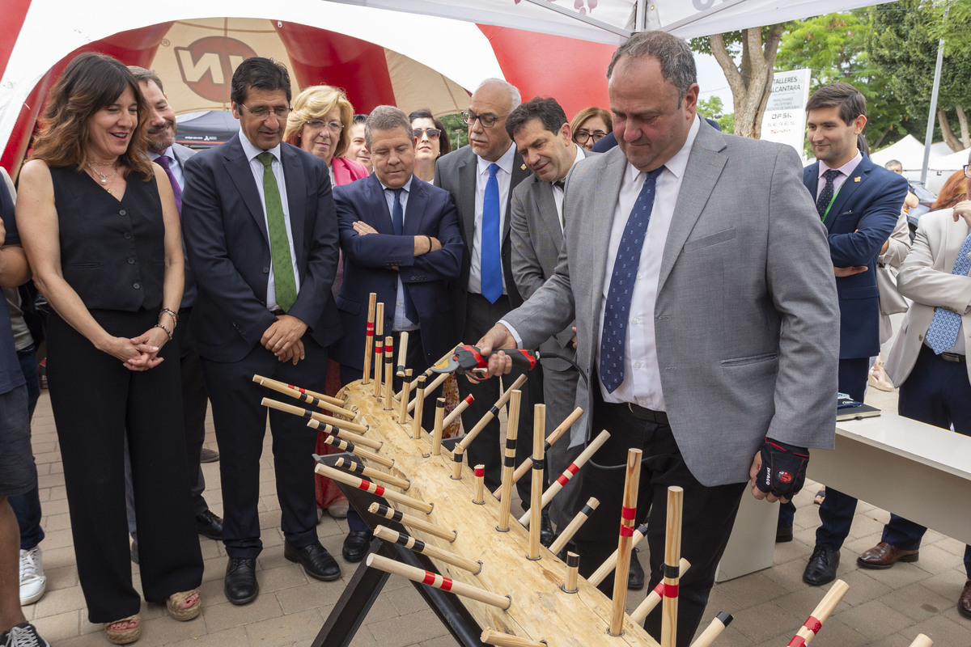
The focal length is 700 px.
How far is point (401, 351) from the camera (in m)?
2.469
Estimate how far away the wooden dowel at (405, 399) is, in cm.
240.6
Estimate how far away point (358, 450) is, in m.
2.104
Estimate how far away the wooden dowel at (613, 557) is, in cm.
160.7
